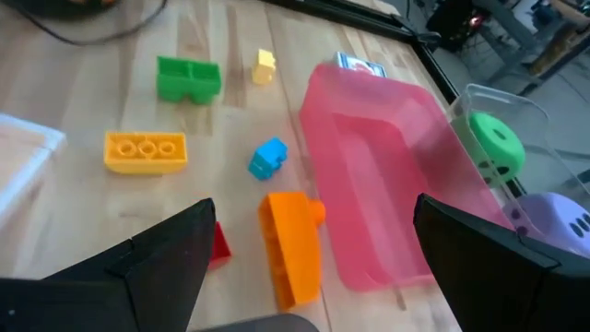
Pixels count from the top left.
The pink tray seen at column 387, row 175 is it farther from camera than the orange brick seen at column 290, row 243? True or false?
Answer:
true
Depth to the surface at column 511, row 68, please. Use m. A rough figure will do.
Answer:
2.84 m
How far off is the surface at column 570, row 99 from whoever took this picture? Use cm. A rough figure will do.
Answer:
343 cm
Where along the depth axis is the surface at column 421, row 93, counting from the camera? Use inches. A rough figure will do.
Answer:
16 in
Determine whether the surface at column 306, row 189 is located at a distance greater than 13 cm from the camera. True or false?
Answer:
true
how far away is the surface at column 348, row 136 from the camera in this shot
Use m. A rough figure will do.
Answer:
0.40 m
